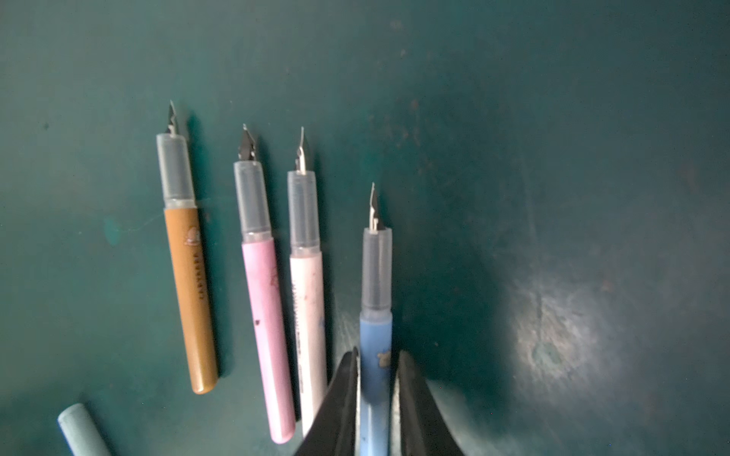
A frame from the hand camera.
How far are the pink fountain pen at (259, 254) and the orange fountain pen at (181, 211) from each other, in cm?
roughly 4.3 cm
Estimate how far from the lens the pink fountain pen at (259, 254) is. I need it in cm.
roughly 10.4 cm
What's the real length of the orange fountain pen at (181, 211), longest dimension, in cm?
roughly 11.6 cm
